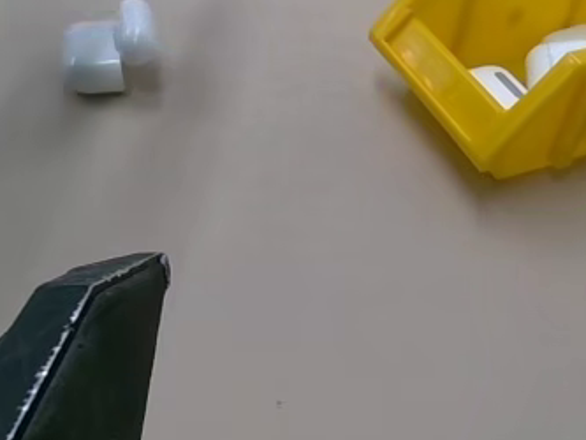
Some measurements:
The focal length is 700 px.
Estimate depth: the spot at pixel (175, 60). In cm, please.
39.9 centimeters

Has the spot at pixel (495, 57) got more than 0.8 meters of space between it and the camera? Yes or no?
No

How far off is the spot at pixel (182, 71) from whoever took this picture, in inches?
15.5 inches

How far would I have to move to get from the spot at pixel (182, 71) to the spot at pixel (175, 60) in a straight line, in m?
0.011 meters

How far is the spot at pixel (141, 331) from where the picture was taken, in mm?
90 millimeters

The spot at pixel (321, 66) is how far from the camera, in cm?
40.5 centimeters

